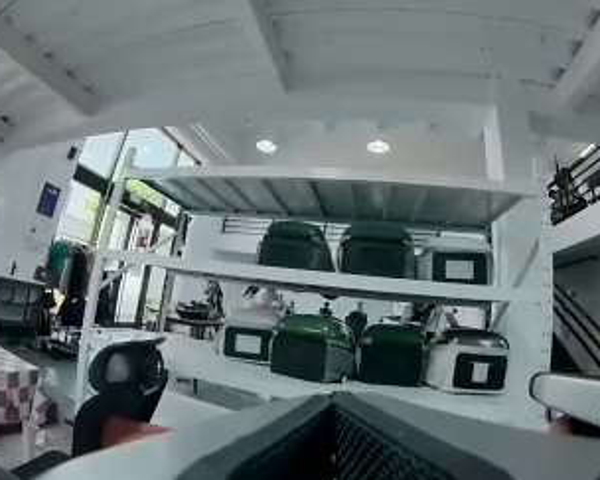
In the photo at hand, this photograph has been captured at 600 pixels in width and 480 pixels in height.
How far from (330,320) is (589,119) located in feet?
7.05

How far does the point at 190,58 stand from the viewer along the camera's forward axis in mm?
1899

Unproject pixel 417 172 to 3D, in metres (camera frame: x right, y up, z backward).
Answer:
(0.442, 0.256, -1.057)

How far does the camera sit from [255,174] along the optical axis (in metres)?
1.22

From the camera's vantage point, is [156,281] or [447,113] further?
[156,281]

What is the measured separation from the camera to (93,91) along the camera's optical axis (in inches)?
91.90

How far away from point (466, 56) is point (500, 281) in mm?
1349

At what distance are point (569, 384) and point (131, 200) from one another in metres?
6.30

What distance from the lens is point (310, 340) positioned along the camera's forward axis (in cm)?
111.0

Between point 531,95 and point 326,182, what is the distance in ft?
5.15

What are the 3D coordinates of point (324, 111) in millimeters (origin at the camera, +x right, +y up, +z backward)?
(155, 854, -1877)

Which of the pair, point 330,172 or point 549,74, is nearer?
point 330,172

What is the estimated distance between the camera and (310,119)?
197.0 cm

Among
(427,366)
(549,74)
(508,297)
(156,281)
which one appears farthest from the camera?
(156,281)

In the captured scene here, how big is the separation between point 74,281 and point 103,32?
3.54m

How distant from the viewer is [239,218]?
1870 millimetres

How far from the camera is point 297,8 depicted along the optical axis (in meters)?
1.42

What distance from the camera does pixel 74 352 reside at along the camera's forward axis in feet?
10.88

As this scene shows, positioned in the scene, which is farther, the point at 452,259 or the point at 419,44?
the point at 419,44

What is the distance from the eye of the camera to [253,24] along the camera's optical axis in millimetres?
1375

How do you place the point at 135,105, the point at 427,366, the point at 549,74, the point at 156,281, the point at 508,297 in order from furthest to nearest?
the point at 156,281 → the point at 135,105 → the point at 549,74 → the point at 427,366 → the point at 508,297

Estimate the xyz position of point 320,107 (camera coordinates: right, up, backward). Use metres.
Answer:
(0.129, 0.880, -1.875)

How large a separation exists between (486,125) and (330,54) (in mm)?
1107
